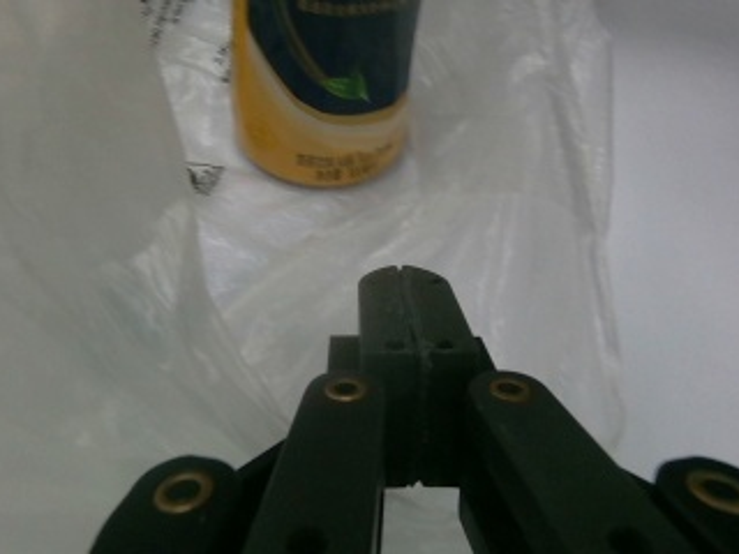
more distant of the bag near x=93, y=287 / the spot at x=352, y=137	The spot at x=352, y=137
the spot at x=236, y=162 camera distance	168 mm
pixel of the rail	Not in the image
